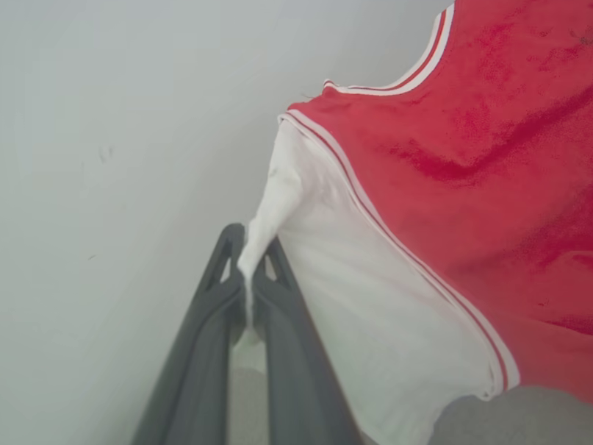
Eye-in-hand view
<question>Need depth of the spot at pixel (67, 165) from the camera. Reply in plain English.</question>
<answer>It's 36.8 cm away.</answer>
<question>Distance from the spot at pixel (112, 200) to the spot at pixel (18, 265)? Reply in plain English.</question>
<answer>It's about 13.4 cm.</answer>
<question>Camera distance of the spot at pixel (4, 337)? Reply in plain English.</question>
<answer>The spot at pixel (4, 337) sits about 40.2 cm away.</answer>
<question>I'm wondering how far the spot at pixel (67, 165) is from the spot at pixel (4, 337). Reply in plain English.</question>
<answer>About 22.8 cm.</answer>
